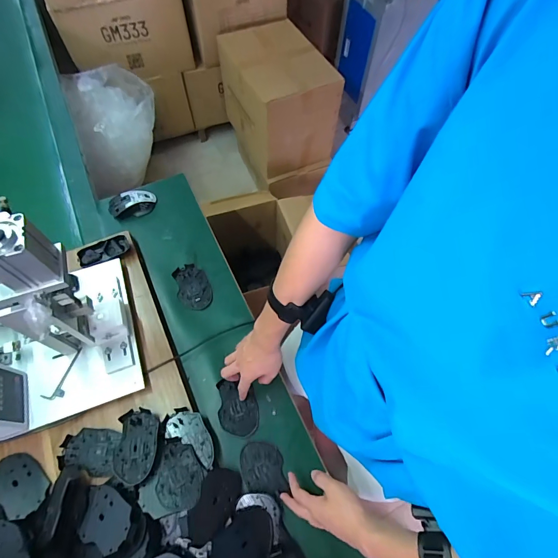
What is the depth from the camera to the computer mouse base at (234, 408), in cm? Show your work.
Edges: (235, 382), (235, 436)
Actual size across the view ~ 10.5 cm
Size in the image = 436 - 382 = 54 px
Focal length ~ 350 px
Distance = focal length * actual size / size in the image = 350 * 10.5 / 54 = 68.1 cm
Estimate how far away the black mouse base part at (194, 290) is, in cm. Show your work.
Edges: (185, 264), (201, 311)
Actual size across the view ~ 11.2 cm
Size in the image = sqrt((201 - 185)**2 + (311 - 264)**2) = 50 px
Distance = focal length * actual size / size in the image = 350 * 11.2 / 50 = 78.4 cm
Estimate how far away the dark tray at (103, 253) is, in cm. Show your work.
Edges: (77, 260), (130, 242)
Actual size across the view ~ 12.7 cm
Size in the image = sqrt((130 - 77)**2 + (260 - 242)**2) = 56 px
Distance = focal length * actual size / size in the image = 350 * 12.7 / 56 = 79.4 cm
